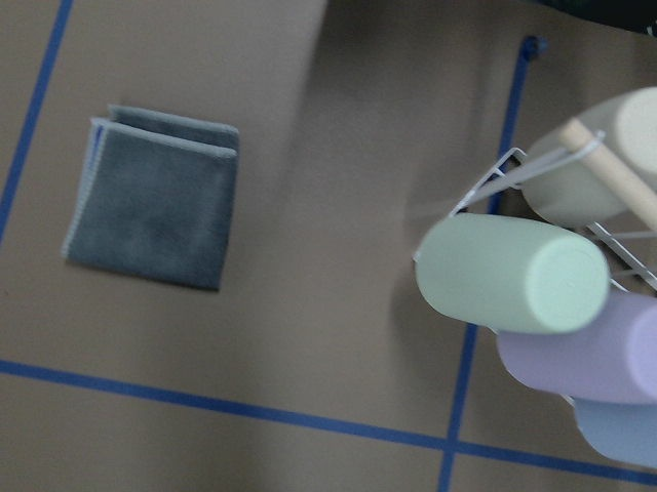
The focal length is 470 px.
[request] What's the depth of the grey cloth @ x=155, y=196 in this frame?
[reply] 15.3 in
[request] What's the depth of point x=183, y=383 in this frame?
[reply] 14.7 in
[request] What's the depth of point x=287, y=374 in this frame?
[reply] 14.9 in
